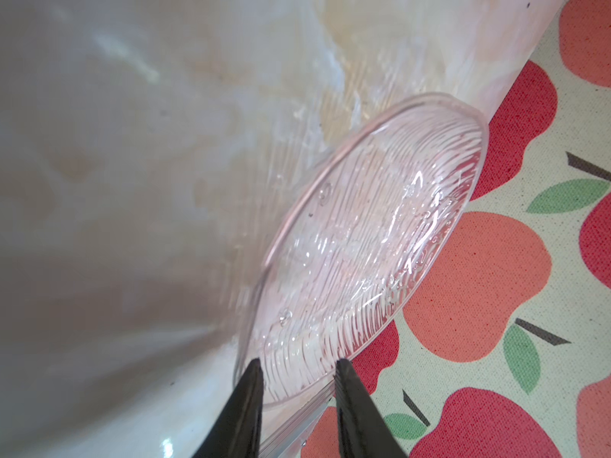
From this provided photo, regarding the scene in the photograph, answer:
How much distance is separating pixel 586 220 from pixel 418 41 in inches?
12.57

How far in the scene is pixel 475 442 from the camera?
32.3cm

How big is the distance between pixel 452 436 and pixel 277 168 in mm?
419

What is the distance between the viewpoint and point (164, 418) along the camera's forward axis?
0.096 m

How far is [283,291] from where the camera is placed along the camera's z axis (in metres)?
0.113

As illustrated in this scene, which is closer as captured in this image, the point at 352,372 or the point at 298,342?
the point at 352,372

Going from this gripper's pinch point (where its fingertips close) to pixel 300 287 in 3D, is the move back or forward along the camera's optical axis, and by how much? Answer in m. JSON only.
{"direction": "forward", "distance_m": 0.029}

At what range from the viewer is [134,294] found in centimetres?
6.0

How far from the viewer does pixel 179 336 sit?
7.9cm

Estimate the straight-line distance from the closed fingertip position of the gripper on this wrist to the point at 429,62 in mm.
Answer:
131

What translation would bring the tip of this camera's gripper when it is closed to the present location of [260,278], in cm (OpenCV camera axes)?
(-1.4, -3.2, 0.0)

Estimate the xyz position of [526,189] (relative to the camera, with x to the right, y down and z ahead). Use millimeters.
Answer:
(259, -43, 306)

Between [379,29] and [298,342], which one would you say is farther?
[298,342]

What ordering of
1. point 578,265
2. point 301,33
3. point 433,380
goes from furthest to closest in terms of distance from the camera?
point 433,380
point 578,265
point 301,33

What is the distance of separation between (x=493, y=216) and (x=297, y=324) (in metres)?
0.302

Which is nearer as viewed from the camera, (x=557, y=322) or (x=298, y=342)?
(x=298, y=342)

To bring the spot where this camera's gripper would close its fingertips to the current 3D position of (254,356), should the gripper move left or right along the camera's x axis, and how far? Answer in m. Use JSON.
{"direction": "left", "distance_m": 0.022}

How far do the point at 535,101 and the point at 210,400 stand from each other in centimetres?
42.4

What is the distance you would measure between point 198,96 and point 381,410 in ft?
1.490

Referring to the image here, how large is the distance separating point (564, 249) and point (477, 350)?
14.3 cm

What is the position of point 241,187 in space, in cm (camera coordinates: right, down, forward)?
(-1.7, -1.0, 6.8)

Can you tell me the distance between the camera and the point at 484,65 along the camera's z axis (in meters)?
0.166

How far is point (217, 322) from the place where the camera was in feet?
0.296

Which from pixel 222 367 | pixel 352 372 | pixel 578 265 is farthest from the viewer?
pixel 578 265

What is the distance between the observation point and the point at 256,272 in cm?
9.2

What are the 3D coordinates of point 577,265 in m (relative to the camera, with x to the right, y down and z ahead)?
(0.290, 0.036, 0.281)

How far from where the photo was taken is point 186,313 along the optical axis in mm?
77
